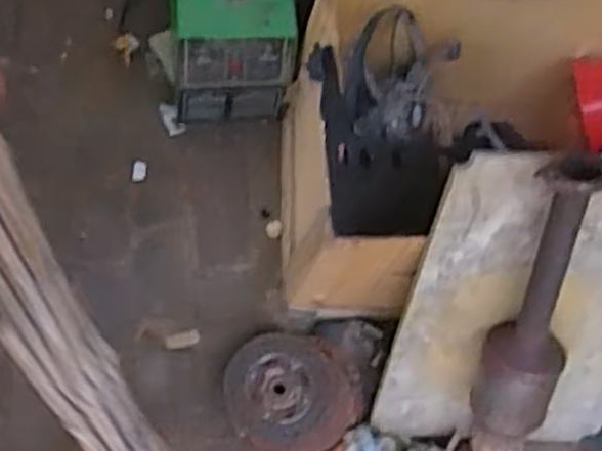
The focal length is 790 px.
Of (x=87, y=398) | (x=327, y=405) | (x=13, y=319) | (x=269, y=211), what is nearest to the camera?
(x=13, y=319)

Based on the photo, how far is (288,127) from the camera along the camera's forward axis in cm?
155.9

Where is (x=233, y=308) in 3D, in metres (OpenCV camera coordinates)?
(-0.132, 0.158, 1.483)

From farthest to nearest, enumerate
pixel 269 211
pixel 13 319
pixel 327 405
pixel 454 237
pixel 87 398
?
pixel 269 211, pixel 327 405, pixel 454 237, pixel 87 398, pixel 13 319

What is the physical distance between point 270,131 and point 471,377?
0.60 meters

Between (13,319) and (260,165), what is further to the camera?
(260,165)

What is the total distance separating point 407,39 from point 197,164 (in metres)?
0.45

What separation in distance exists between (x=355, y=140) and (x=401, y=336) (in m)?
0.32

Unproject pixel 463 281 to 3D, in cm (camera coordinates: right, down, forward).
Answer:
(22.9, 8.6, 122.1)

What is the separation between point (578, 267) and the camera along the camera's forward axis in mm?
1227

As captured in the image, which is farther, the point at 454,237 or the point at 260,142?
the point at 260,142

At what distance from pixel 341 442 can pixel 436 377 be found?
198 mm

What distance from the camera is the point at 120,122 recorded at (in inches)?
63.15

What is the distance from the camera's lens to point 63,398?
39.3cm

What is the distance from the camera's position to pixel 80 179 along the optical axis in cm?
152.4

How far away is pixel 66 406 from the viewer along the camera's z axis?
0.40 meters

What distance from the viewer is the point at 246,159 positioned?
5.179 ft

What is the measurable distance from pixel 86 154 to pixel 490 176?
0.82 metres

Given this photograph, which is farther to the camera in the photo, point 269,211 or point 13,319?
point 269,211

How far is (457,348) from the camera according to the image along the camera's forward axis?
1.31m

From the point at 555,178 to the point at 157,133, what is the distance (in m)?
0.83

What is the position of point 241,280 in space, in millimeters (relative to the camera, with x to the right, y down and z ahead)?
(-120, 107, 1501)

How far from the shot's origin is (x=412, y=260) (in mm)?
1251
